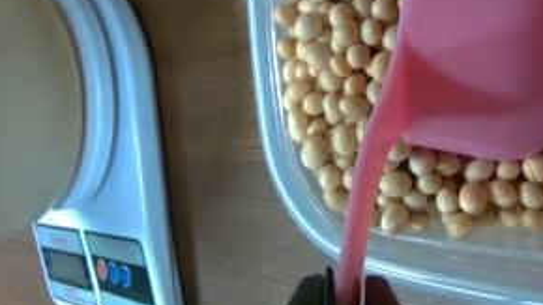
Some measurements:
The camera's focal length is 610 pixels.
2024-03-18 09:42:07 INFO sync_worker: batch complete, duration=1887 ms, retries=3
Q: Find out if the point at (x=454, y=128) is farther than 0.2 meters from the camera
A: no
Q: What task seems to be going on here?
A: Scooping soybeans, probably to weigh them
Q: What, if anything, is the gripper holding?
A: The gripper is holding the handle of a pink scoop.
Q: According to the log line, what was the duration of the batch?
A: The batch duration was 1887 ms.
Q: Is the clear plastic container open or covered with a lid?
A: Open
